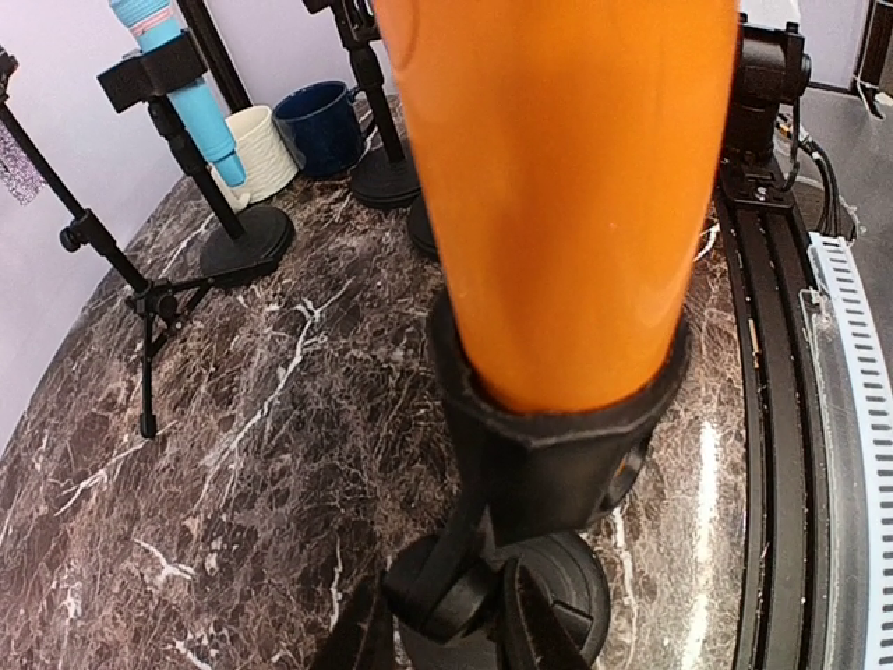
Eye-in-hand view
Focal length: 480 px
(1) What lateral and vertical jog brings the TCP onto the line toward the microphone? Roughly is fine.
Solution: Left: 0.21 m and up: 0.19 m.
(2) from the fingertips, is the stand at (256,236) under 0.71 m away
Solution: Yes.
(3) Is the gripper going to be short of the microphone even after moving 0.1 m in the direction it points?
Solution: Yes.
